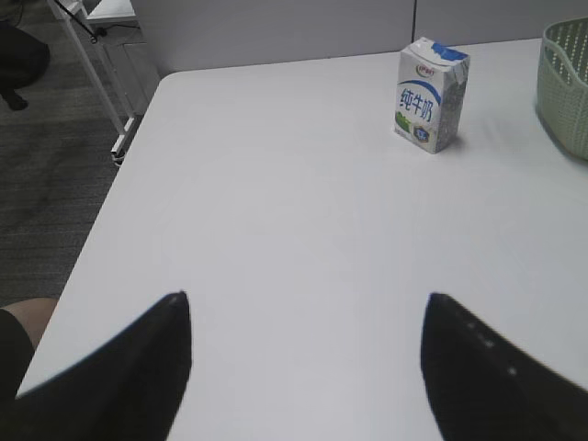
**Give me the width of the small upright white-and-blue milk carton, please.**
6.7 centimeters

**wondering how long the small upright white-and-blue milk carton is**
11.0 centimeters

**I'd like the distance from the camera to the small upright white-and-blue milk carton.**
44.4 centimeters

